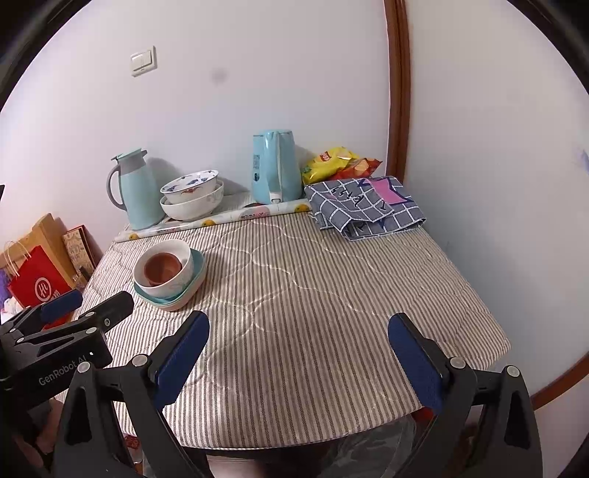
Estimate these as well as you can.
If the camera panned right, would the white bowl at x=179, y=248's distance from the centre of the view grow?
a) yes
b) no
a
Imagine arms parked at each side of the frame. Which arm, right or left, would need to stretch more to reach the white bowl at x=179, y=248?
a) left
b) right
b
